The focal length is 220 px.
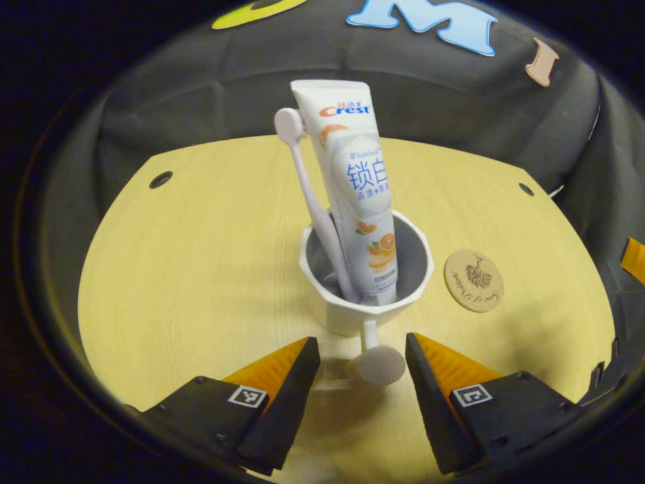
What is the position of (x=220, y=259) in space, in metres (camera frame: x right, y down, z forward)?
(-0.128, 0.024, 0.245)

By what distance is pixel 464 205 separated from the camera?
314mm

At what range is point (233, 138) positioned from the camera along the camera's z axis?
20.02 inches

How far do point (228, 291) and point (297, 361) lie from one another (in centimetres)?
14.9

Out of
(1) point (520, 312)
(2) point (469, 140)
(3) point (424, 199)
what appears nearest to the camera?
(1) point (520, 312)

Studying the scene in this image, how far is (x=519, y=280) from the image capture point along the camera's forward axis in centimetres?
21.8

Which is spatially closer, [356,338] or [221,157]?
[356,338]

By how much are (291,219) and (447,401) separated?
10.72 inches

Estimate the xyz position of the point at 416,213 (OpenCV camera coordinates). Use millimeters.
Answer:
(140, -50, 297)

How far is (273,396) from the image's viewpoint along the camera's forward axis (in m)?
0.069

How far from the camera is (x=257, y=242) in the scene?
0.262m

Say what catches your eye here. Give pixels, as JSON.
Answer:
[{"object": "cup", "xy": [345, 317]}]

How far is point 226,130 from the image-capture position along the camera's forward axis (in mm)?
485

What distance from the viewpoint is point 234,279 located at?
9.07 inches

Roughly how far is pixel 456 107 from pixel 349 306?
0.624 meters

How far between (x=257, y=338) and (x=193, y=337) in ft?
0.261

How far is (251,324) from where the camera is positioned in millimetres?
200

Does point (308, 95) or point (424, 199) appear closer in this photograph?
point (308, 95)
